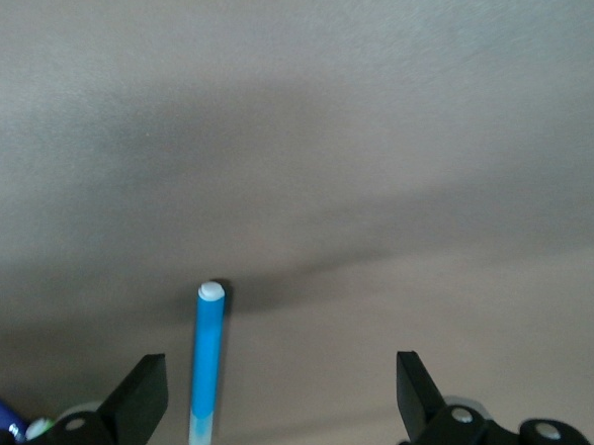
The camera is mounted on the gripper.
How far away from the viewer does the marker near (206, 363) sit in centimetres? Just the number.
24.4
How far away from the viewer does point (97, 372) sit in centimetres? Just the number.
26.7
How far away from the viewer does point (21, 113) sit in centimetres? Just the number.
20.7
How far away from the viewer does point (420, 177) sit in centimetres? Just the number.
21.5
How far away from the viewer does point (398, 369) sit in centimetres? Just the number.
14.4
